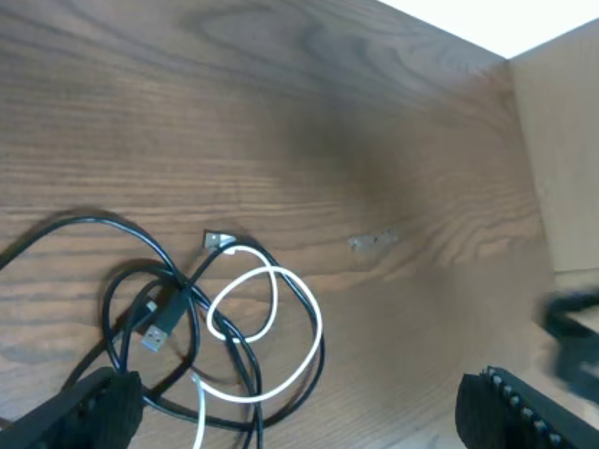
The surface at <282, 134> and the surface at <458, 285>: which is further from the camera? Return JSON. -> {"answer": "surface at <458, 285>"}
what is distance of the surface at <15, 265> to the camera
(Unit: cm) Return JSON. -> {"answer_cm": 27.3}
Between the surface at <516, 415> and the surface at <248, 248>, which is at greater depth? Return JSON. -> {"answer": "surface at <248, 248>"}
